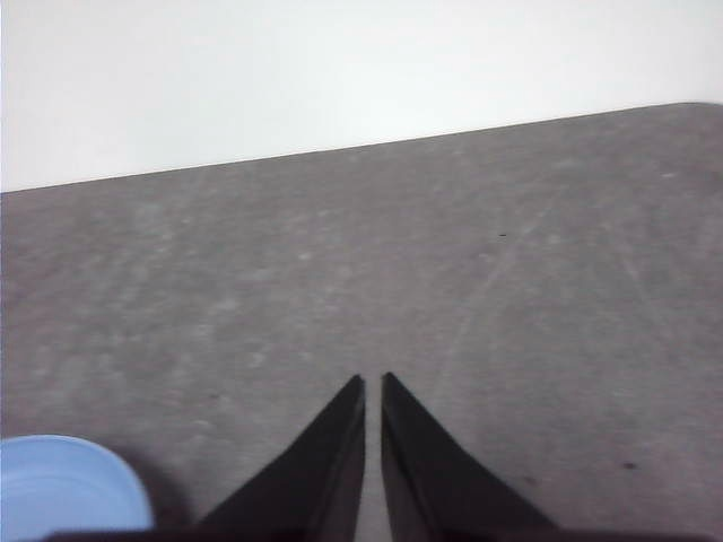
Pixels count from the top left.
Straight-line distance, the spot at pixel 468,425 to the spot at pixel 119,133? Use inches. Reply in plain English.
About 24.6 inches.

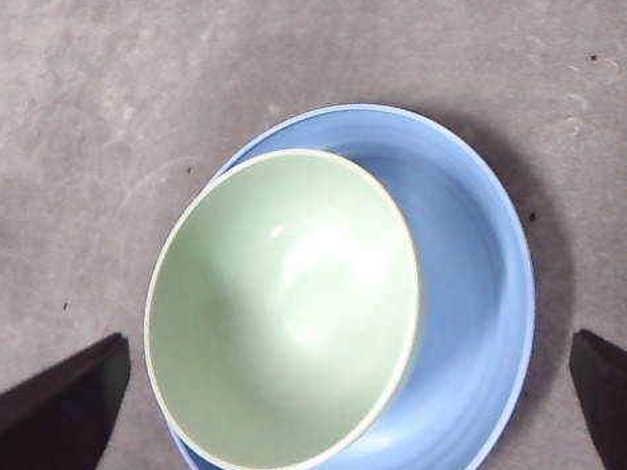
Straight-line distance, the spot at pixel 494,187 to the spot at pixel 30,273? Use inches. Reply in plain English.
About 13.1 inches.

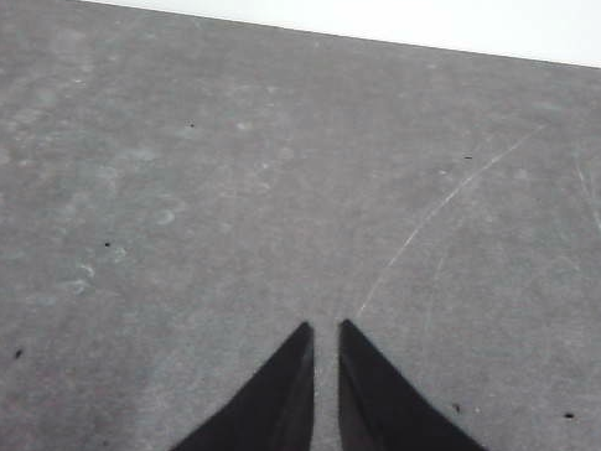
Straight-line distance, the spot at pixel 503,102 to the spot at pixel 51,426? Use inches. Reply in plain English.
About 20.4 inches.

